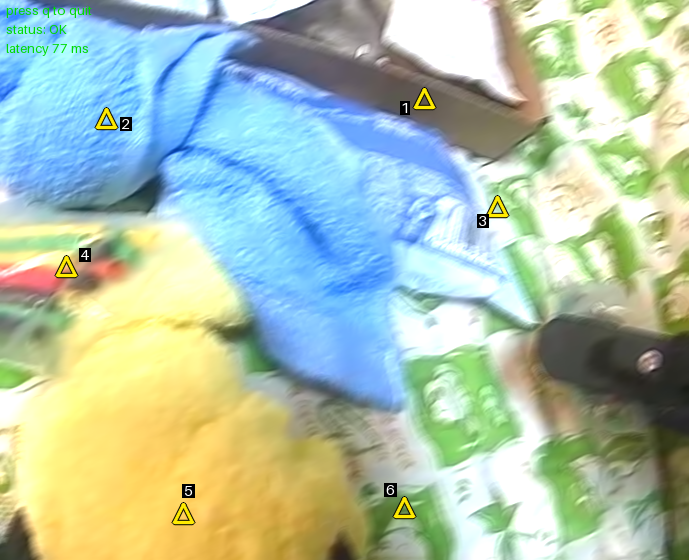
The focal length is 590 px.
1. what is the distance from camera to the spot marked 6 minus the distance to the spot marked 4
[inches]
1.2
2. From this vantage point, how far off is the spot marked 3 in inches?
10.0
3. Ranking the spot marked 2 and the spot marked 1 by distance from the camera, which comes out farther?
spot marked 1
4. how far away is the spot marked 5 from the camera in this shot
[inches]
3.4
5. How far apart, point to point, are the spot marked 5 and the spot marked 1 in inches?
7.7
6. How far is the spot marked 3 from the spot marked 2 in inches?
6.9
